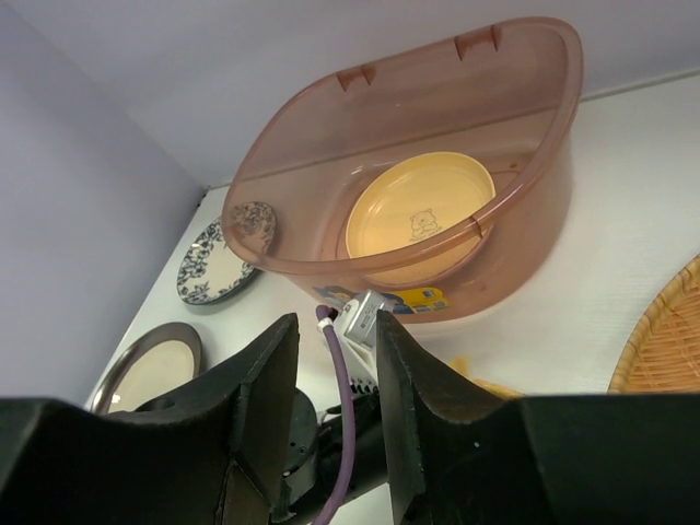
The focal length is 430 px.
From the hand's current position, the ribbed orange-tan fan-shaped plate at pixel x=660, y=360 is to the right.
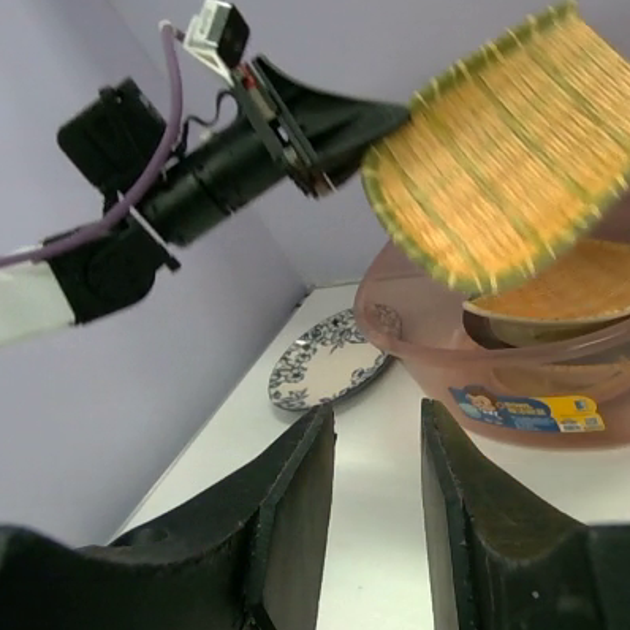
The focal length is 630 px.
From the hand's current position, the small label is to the right.
